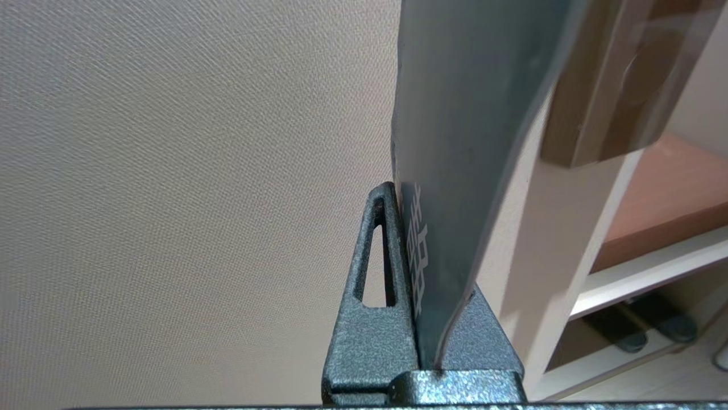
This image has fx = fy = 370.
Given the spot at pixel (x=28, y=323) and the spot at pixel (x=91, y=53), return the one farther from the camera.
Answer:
the spot at pixel (x=28, y=323)
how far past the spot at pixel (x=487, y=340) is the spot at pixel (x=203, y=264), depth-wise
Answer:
4.0 in
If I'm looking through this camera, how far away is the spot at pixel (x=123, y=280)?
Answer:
6.6 in
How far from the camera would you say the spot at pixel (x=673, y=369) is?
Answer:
36.3 in
